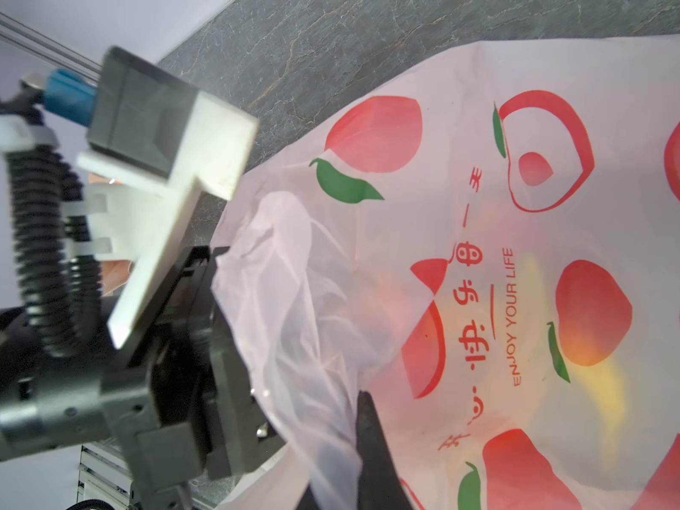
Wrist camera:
Question: Find the depth of the point at (632, 222). Give it in centimeters. Digits only.
Answer: 17.6

Question: The point at (593, 167): how much farther than the point at (641, 380) in centimeters? Digits only.
Answer: 2.6

Question: If I'm looking through this camera, how far away is the point at (657, 394) in centimeters? Digits only.
Answer: 15.9

